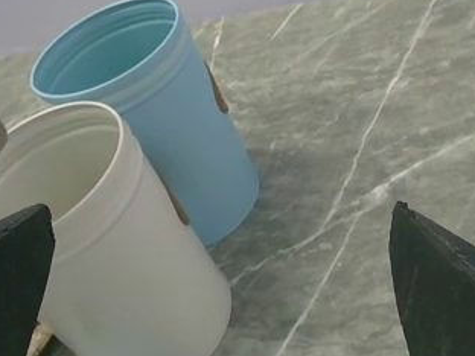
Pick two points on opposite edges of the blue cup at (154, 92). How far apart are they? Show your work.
True size ≈ 17.9 cm
Opposite edges: (76, 22), (258, 185)
Size in the image = sqrt((258 - 76)^2 + (185 - 22)^2) = 244 px
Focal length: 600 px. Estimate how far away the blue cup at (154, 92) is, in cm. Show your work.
Distance = focal length * true size / size in the image = 600 * 17.9 / 244 = 44.0 cm
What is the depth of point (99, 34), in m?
0.433
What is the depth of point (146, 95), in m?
0.366
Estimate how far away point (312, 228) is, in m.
0.419
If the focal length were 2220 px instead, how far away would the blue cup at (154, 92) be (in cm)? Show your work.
Distance = focal length * true size / size in the image = 2220 * 17.9 / 244 = 162.9 cm
